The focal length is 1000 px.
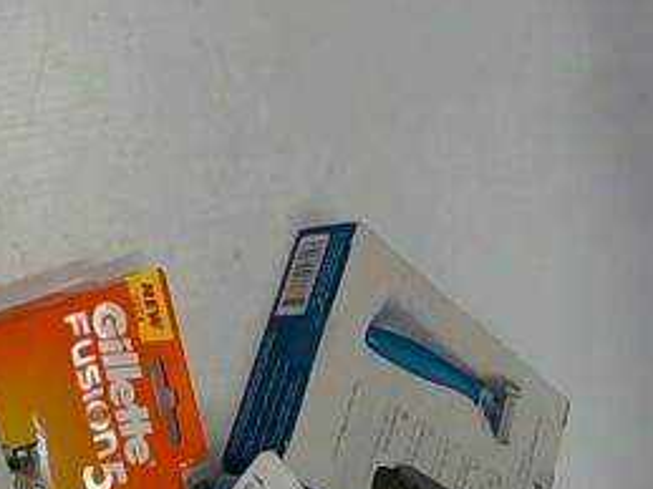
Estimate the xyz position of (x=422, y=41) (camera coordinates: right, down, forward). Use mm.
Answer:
(45, -99, 525)

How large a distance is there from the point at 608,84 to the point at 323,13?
0.264 meters

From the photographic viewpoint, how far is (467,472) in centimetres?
46.6

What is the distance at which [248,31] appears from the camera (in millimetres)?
432

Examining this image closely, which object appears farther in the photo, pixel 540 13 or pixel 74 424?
pixel 540 13

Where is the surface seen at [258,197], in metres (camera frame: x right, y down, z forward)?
(-0.030, -0.019, 0.428)

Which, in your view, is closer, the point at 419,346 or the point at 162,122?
the point at 162,122

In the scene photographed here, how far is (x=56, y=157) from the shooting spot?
35.3cm

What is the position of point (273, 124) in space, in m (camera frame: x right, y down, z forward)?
(-0.024, -0.051, 0.439)

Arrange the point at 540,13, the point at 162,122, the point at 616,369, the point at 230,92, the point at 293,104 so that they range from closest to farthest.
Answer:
the point at 162,122 → the point at 230,92 → the point at 293,104 → the point at 540,13 → the point at 616,369

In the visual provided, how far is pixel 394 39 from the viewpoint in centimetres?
50.7

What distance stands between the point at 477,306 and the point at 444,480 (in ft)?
0.393

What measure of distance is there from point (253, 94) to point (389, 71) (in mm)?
96

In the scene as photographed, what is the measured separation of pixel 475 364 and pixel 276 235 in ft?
0.381

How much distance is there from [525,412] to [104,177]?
9.88 inches

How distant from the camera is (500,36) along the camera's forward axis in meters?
0.579

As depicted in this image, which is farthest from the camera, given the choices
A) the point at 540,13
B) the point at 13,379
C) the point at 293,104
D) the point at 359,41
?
the point at 540,13

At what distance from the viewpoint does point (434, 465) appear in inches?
17.66

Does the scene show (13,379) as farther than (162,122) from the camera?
No

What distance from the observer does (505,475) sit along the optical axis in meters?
0.489

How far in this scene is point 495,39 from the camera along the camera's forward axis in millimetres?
575

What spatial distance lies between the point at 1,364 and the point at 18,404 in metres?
0.015

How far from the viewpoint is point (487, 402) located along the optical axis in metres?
0.482
